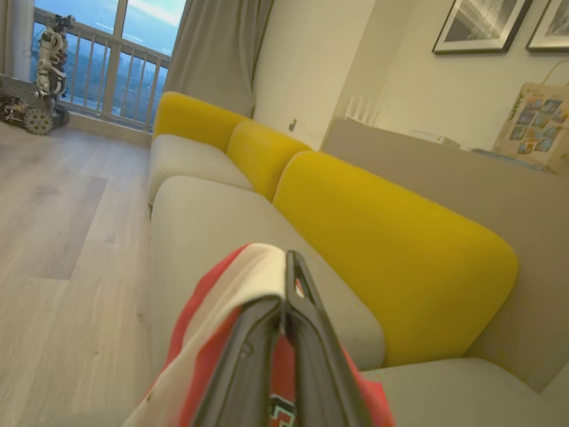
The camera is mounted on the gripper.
3D dist point x=541, y=15 to point x=303, y=113	1.42 meters
point x=303, y=113 camera distance	2.28 meters
depth at point x=83, y=336	0.87 meters
distance from camera to point x=205, y=99	3.24 meters
estimated depth of point x=541, y=15	1.24 meters
point x=131, y=235 depth	1.49 meters
